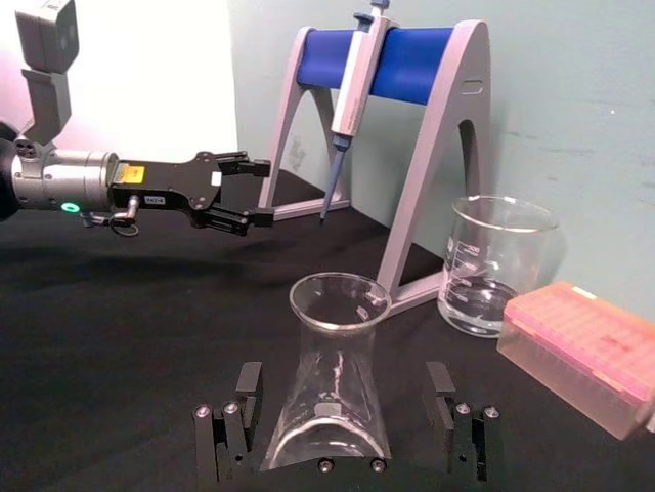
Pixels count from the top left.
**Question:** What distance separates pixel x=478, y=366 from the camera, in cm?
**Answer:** 35.3 cm

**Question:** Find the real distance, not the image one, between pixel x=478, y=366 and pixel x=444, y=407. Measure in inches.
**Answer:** 9.3 in

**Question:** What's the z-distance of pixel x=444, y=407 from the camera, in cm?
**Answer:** 14.2 cm

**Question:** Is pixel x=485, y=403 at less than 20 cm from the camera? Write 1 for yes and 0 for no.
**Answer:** 0

